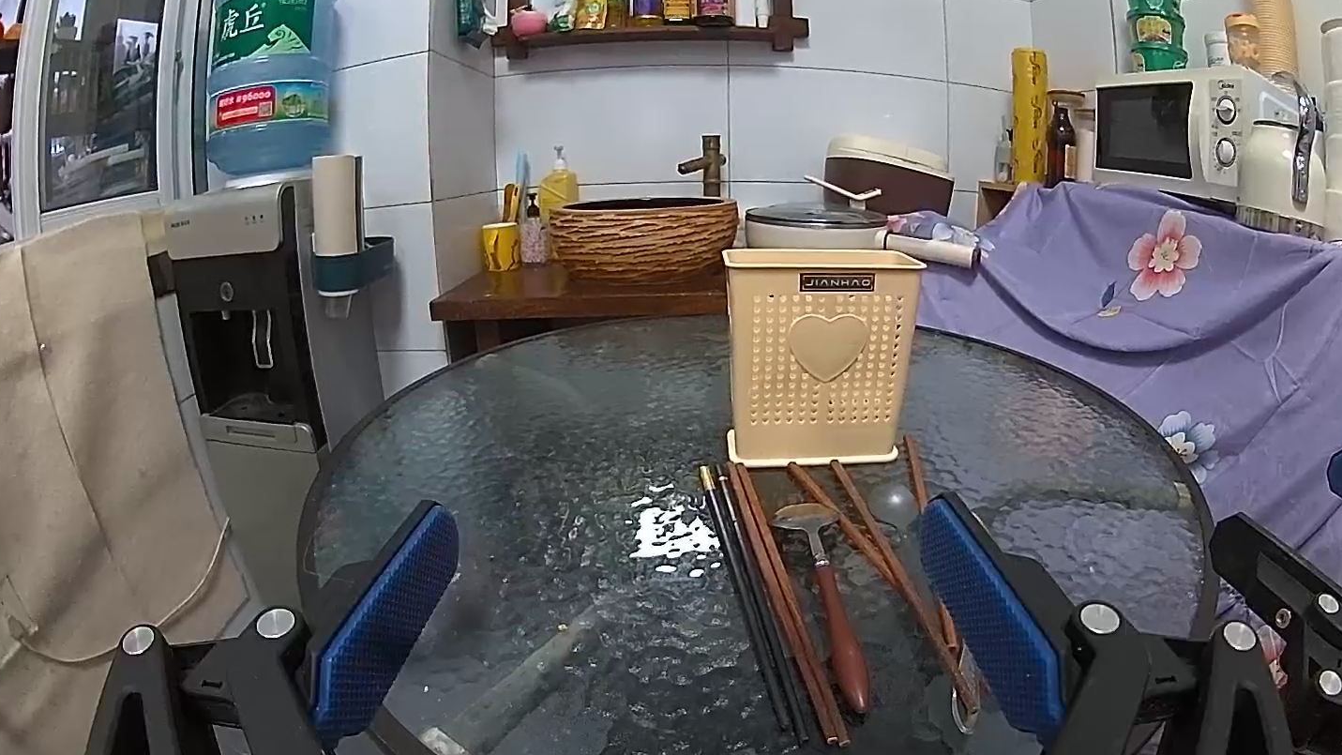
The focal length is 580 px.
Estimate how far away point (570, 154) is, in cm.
138.2
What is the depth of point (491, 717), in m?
0.209
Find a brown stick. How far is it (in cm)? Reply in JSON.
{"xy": [750, 523], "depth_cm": 35.1}
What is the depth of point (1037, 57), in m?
1.131
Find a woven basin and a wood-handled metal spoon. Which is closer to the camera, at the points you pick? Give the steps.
Woven basin: at (605, 240), depth ≈ 102.5 cm
Wood-handled metal spoon: at (850, 671), depth ≈ 22.7 cm
Depths: 22.7 < 102.5
Answer: wood-handled metal spoon
